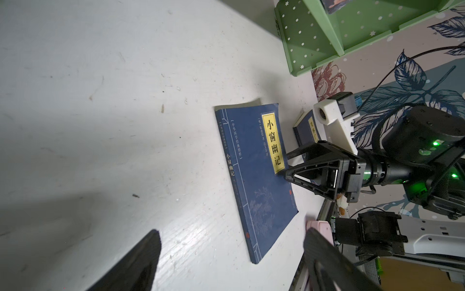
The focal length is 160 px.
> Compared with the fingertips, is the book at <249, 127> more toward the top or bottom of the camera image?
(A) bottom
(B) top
B
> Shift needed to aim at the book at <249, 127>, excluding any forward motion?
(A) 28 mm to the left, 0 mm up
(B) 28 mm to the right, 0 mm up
B
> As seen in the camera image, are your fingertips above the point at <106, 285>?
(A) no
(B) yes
B
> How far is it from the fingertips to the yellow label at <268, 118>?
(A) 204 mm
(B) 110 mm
A
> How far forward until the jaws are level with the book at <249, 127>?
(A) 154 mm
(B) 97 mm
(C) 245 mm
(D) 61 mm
A
